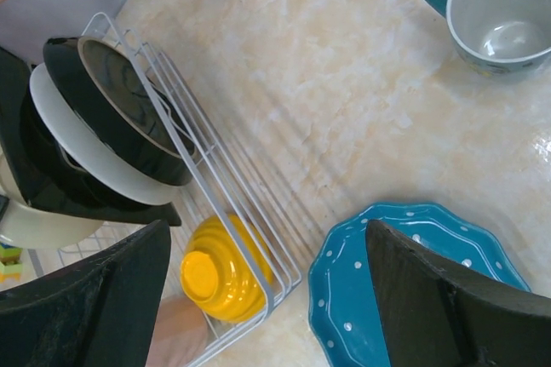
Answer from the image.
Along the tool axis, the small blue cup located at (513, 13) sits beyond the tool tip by 0.23 m.
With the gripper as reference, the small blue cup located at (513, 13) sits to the right.
